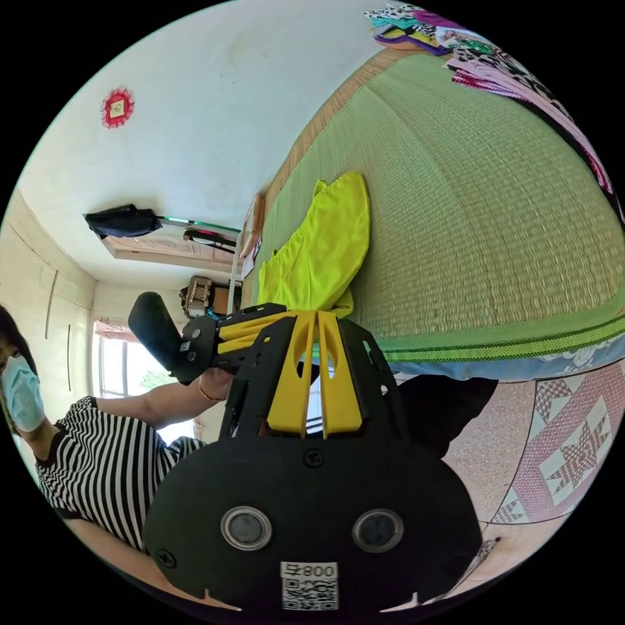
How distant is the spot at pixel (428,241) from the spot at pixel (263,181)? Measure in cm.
119.1 cm
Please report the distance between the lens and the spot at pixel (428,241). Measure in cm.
17.8 cm
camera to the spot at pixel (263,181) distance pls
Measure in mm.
945 mm
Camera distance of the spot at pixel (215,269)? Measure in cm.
223.2 cm
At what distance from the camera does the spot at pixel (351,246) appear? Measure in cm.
28.4 cm
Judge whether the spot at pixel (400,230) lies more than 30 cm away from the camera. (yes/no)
No
